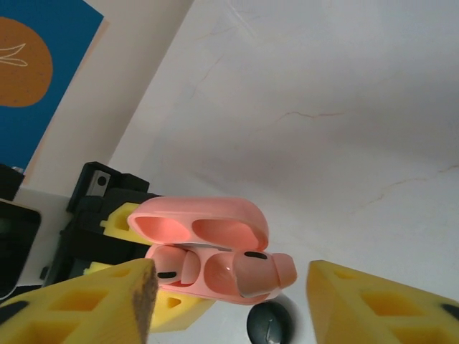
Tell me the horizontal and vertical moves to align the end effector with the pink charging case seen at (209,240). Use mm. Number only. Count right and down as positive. -9, +0
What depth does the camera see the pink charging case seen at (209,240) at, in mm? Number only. 108
